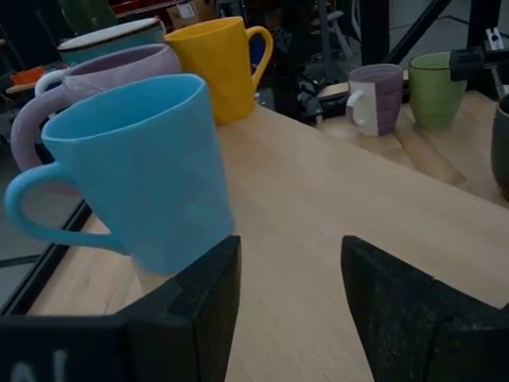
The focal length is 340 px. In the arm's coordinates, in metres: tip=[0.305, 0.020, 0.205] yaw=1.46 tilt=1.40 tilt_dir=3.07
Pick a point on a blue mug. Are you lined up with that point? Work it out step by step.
Blue mug: at (130, 141)
Where the gripper would land if lowered straight down: (321, 355)
Gap right in the picture ≈ -0.065 m
Gap up in the picture ≈ 0.057 m
Picture right, in the arm's axes = (cos(yaw), sin(yaw)) = (cos(1.46), sin(1.46)) = (0.111, 0.994)
Picture up, in the arm's axes = (-sin(yaw), cos(yaw)) = (-0.994, 0.111)
Move = gap right × picture right + gap up × picture up = -0.065 × (0.111, 0.994) + 0.057 × (-0.994, 0.111) = (-0.064, -0.058) m
Goal = tip + move = (0.305, 0.020) + (-0.064, -0.058) = (0.241, -0.038) m
Length of the move = √((-0.064)² + (-0.058)²) = 0.086 m
Lined up (within 0.02 m)? 0.086 ≥ 0.02, so no
